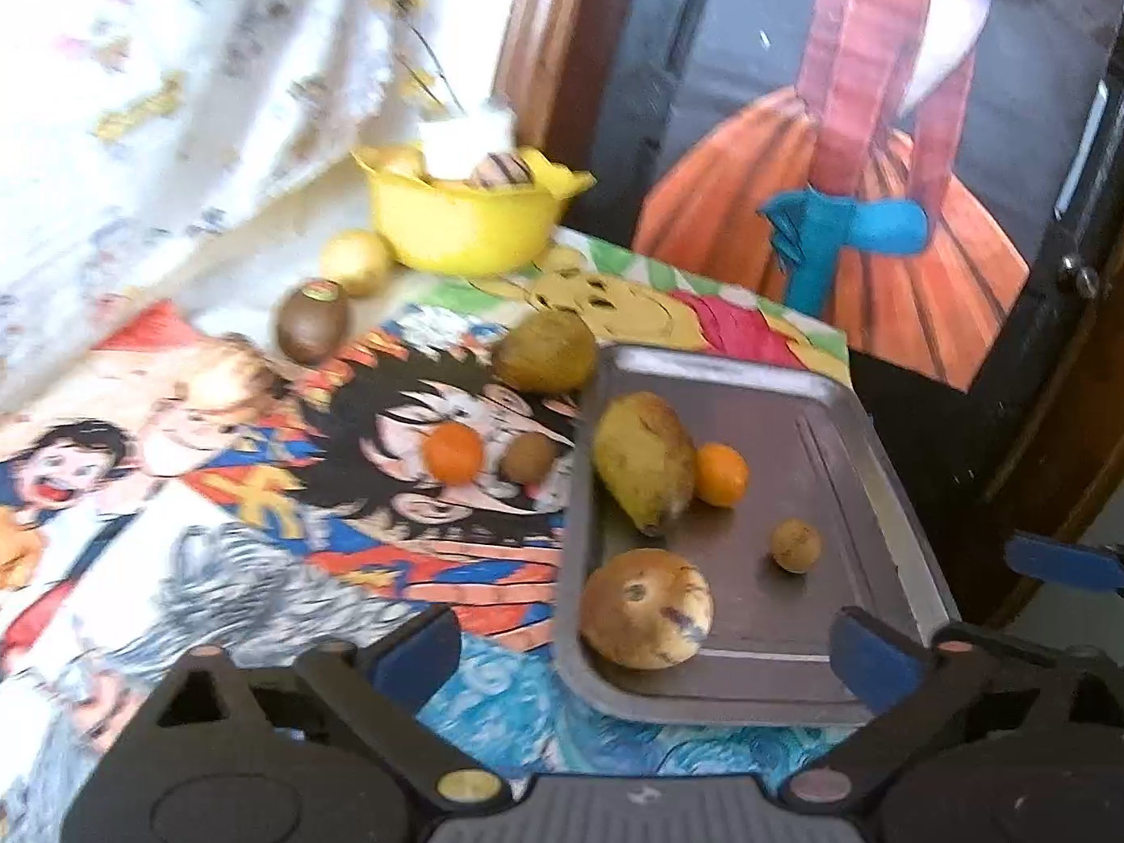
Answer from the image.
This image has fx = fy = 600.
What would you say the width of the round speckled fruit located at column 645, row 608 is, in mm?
52 mm

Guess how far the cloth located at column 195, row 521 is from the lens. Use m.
0.215 m

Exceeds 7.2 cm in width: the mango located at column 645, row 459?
no

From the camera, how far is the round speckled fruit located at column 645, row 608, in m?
0.217 m

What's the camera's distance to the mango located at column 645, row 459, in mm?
289 mm

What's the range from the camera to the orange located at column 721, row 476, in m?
0.317 m

